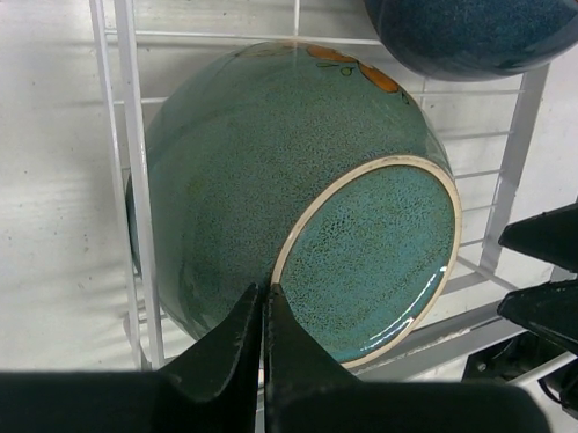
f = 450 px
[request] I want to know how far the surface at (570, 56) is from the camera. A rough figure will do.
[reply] 15 in.
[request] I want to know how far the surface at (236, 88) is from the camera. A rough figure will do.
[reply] 7 in.
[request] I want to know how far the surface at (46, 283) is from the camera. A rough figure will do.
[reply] 9 in.
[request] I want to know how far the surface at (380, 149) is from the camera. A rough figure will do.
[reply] 6 in.
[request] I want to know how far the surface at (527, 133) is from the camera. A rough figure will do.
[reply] 12 in.
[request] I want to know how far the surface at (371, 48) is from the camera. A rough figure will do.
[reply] 11 in.
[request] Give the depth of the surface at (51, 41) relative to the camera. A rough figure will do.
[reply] 8 in.
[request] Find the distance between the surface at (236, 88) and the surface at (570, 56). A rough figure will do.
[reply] 13 in.
